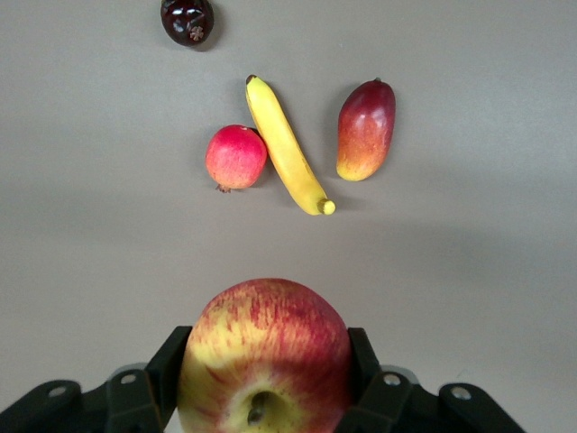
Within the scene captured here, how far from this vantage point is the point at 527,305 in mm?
505

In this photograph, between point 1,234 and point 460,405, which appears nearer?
point 460,405

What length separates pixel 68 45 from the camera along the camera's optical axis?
1.509 feet

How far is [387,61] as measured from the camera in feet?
1.437

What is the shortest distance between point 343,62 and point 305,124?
8.9 cm

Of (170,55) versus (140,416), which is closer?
(140,416)

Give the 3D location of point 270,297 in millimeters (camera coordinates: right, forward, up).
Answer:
(-9, 145, -32)

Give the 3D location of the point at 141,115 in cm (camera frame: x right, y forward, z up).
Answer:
(-20.6, 47.7, 14.3)

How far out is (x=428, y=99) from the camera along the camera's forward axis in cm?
44.6

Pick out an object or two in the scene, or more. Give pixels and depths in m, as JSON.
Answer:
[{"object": "apple", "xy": [271, 335], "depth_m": 0.130}]

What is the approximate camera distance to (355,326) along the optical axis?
533 mm

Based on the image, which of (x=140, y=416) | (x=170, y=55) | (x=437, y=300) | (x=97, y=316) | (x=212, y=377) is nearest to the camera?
(x=140, y=416)

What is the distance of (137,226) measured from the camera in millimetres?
518

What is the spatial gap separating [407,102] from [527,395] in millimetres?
489

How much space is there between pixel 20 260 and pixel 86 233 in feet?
0.411

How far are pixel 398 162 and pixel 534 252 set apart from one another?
231 mm

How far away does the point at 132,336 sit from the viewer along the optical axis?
0.567 meters

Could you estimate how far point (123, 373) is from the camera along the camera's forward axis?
4.41 inches
